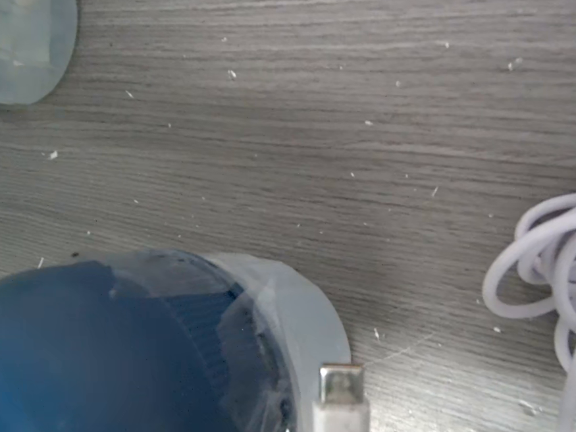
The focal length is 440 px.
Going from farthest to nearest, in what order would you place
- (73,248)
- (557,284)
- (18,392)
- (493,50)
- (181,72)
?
1. (73,248)
2. (181,72)
3. (493,50)
4. (557,284)
5. (18,392)

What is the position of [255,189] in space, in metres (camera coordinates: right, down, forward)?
(-0.012, -0.010, 0.198)

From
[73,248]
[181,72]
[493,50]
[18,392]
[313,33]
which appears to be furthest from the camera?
[73,248]

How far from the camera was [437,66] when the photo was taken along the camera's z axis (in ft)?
0.52

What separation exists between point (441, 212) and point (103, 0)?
0.655ft

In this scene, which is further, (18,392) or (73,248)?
(73,248)

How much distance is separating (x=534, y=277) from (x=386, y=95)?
0.08 metres

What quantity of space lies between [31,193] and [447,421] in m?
0.25

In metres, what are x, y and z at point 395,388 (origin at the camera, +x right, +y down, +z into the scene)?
(0.041, 0.062, 0.161)

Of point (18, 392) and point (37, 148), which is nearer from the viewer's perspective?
point (18, 392)

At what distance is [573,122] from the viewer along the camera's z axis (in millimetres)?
134

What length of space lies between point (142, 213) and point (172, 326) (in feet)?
0.46

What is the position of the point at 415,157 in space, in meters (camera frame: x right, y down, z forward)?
(0.048, -0.020, 0.161)

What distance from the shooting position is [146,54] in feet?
0.77

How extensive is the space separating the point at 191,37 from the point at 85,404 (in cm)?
17.2

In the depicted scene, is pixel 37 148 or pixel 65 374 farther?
pixel 37 148

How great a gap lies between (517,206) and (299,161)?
0.09 metres

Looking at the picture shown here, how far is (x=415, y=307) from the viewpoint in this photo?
6.23 inches

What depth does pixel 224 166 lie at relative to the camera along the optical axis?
20.7cm

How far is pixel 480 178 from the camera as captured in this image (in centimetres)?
14.8

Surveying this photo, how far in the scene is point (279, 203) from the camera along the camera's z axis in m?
0.19

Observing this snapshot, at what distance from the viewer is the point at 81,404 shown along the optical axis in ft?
0.28

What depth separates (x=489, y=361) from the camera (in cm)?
14.4
